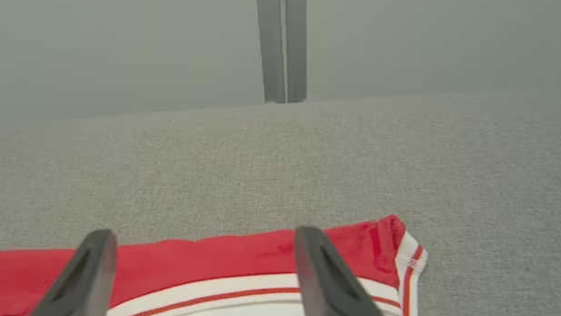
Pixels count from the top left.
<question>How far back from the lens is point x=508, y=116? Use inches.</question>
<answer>17.9</answer>
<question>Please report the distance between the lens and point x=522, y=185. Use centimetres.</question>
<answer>35.3</answer>
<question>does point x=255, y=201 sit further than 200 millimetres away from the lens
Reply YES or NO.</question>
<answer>YES</answer>
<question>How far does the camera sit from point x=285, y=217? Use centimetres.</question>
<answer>32.8</answer>
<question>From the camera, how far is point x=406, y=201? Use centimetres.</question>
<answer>33.9</answer>
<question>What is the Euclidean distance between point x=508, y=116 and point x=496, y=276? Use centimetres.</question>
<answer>21.9</answer>
